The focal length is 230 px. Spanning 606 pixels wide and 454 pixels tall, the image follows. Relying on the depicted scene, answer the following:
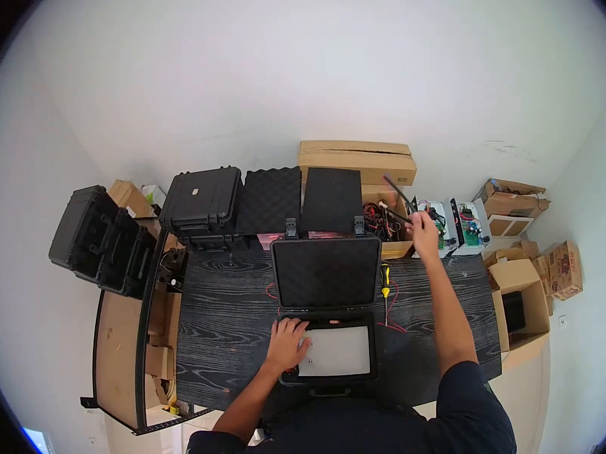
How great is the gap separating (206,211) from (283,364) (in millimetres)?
484

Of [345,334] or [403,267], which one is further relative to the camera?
[403,267]

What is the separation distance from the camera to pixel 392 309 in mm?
692

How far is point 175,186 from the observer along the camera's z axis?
28.42 inches

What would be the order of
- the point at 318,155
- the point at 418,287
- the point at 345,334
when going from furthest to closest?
the point at 318,155 → the point at 418,287 → the point at 345,334

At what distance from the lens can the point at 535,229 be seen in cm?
127.4

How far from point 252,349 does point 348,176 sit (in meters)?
0.66

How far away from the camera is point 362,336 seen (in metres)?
0.59

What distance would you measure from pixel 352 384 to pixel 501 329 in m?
0.64

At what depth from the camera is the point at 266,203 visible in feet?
2.38

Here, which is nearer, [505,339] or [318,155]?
[505,339]

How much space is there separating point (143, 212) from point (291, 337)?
134.5 cm

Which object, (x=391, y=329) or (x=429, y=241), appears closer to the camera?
(x=429, y=241)

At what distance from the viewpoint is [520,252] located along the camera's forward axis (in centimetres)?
123.0

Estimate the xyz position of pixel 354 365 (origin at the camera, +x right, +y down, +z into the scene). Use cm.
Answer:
(13.9, 38.9, 55.4)

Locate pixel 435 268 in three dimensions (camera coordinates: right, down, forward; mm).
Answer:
(313, 98, 479)

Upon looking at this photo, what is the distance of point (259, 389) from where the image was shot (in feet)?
1.48

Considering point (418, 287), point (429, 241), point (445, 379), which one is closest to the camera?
point (445, 379)

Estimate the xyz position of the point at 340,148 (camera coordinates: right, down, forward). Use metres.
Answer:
(0.187, -0.400, 1.121)

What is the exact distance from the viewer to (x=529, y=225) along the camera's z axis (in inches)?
50.14

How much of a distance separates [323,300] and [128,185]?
1.33 m

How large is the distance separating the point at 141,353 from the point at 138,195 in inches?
41.60

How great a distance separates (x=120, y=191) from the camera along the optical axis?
3.585ft
